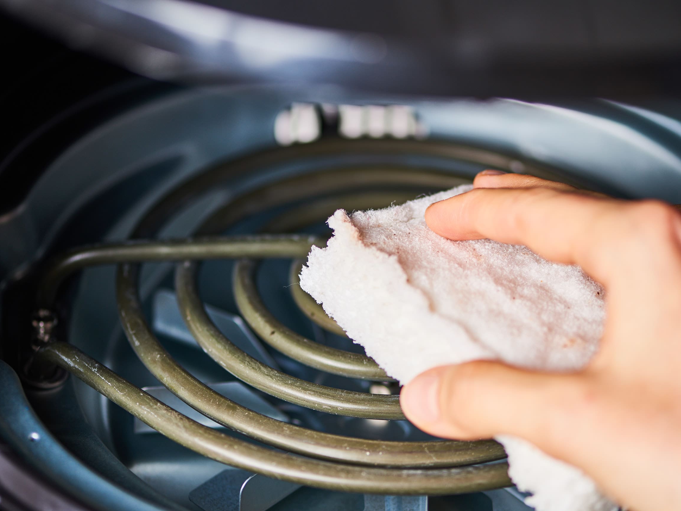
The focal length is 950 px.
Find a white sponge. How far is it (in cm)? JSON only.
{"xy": [463, 319], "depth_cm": 24.6}
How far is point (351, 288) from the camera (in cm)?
26.1
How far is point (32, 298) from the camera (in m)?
0.314
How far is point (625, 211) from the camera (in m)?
0.226
